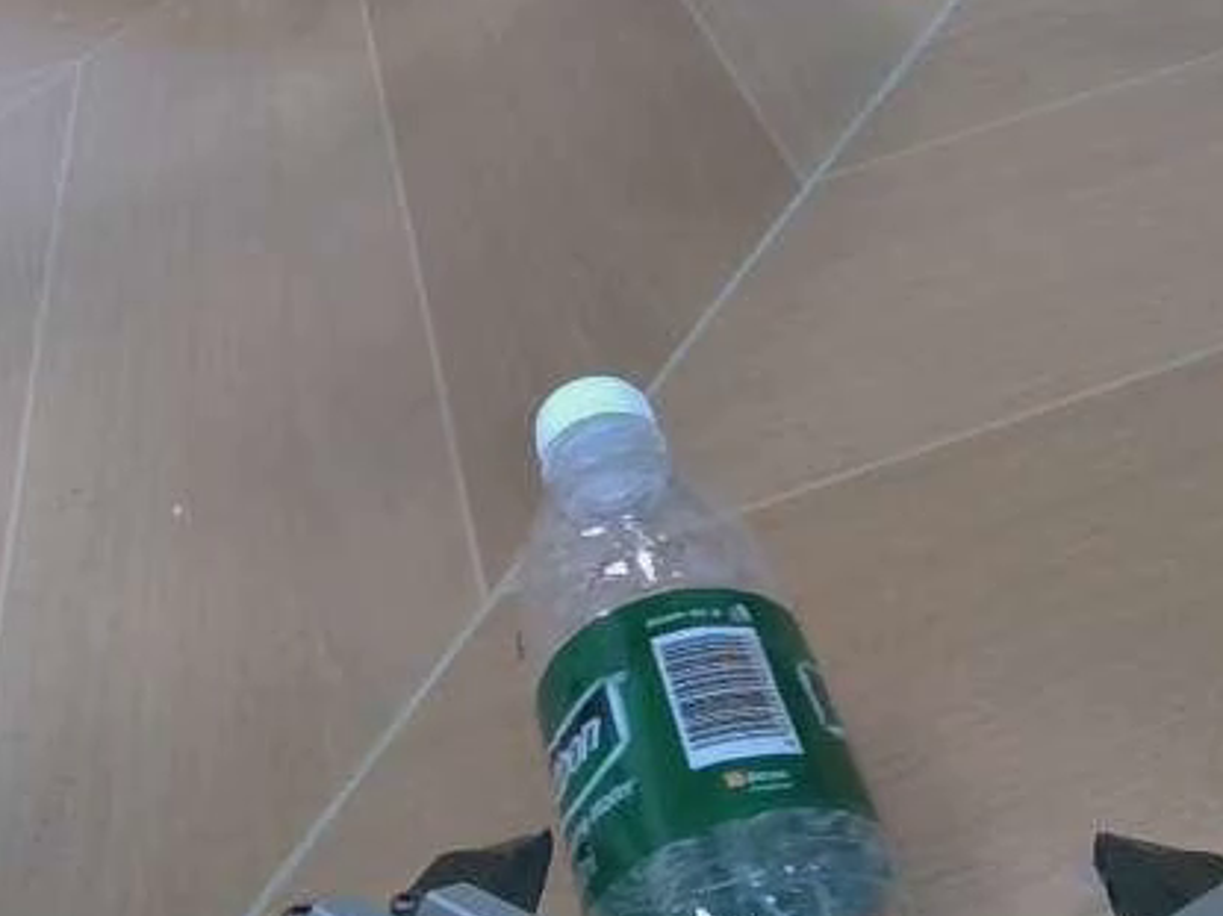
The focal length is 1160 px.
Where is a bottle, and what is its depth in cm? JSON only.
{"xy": [720, 832], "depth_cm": 19.8}
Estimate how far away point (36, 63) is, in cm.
57.0
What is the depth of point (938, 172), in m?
0.401
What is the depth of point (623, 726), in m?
0.213
